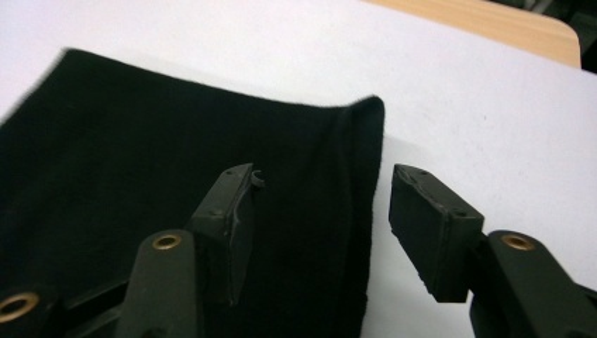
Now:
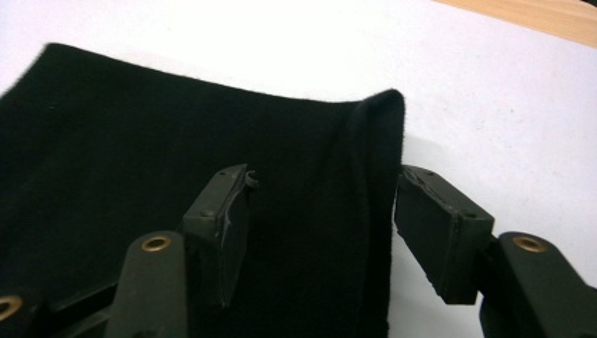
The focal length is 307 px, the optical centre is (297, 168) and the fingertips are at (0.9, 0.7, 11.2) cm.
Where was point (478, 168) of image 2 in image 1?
[453, 168]
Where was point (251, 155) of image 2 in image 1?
[250, 153]
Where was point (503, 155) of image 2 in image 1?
[475, 157]
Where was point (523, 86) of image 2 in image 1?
[495, 96]
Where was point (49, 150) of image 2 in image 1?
[67, 145]
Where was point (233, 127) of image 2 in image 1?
[233, 127]
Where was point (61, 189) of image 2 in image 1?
[77, 180]
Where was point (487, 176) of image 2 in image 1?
[461, 175]
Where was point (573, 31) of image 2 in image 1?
[544, 47]
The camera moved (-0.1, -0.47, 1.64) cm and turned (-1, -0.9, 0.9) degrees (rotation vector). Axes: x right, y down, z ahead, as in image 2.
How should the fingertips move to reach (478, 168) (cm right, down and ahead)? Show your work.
In image 1: (453, 168)
Lens distortion: small
Without the rotation = (453, 168) rotated by (1, 0.9, -0.9) degrees = (459, 160)
Disparity in x = 459 - 478 = -19 px
Pixels from centre = 459 - 297 = 162 px
Depth = (focal length * move right - pixels from centre * move ahead) / disparity = (307 * (-0.1) - 162 * 1.64) / (-19) = (-30.7 - 265.68) / (-19) = -296.38 / (-19) = 15.6 cm
Right of the camera = (x - centre x) * depth / focal length = (478 - 297) * 15.6 / 307 = 9.2 cm
Down from the camera = (y - centre y) * depth / focal length = (168 - 168) * 15.6 / 307 = 0.0 cm
Offset = (right, down, depth) - fingertips = (9.2, 0.0, 15.6) - (0.9, 0.7, 11.2) = (8.3, -0.7, 4.4) cm
Between the fingers? no
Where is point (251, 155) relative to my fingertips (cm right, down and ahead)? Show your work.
In image 1: (250, 153)
Lens distortion: small
Without the rotation = (250, 153) rotated by (1, 0.9, -0.9) degrees = (255, 148)
Disparity in y = 148 - 155 = -7 px, too small to triangulate
Depth: about 14.3 cm
Right of the camera = (x - centre x) * depth / focal length = (251 - 297) * 14.3 / 307 = -2.1 cm
Down from the camera = (y - centre y) * depth / focal length = (155 - 168) * 14.3 / 307 = -0.6 cm
Offset = (right, down, depth) - fingertips = (-2.1, -0.6, 14.3) - (0.9, 0.7, 11.2) = (-3.0, -1.3, 3.1) cm
Between the fingers? no
